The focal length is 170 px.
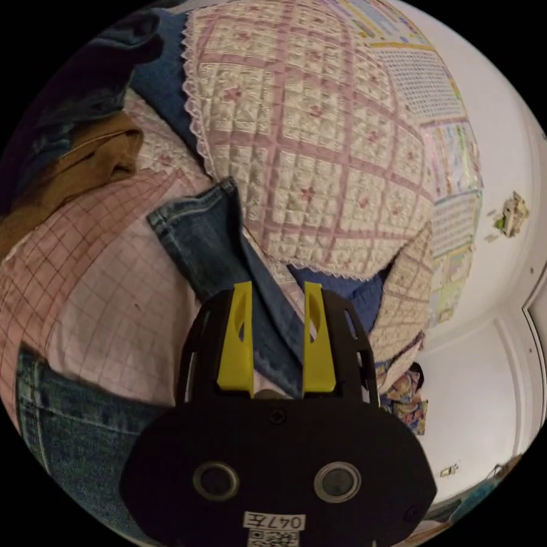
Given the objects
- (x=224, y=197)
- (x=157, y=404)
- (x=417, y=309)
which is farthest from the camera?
(x=417, y=309)

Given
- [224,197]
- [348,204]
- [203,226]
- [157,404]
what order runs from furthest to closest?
[348,204] > [224,197] > [203,226] > [157,404]

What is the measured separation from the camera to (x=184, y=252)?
0.727 ft

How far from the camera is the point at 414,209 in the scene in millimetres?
483

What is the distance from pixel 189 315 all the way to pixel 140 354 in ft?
0.268

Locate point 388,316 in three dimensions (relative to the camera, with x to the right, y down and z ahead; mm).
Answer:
(614, 224, 779)

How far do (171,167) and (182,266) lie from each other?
0.214m

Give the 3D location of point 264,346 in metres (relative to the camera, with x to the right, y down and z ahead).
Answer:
(-0.017, 0.138, 0.307)

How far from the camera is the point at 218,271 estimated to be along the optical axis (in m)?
0.266

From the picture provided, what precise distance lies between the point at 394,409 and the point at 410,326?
201.0 cm

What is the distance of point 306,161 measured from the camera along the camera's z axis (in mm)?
326

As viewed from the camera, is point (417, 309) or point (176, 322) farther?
point (417, 309)

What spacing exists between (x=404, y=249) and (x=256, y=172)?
683mm

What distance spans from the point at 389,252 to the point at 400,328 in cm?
67.1

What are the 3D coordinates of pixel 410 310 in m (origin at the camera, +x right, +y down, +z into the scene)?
(0.828, 0.209, 0.829)

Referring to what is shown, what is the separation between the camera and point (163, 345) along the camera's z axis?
163mm

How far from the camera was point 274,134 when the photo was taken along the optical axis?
28.5 centimetres

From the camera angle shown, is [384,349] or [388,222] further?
[384,349]

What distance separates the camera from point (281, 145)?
300 millimetres

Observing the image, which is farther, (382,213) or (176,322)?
(382,213)

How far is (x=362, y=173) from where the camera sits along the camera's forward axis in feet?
1.214

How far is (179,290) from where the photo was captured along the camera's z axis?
0.683 ft

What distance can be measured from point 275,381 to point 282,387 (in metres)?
0.030
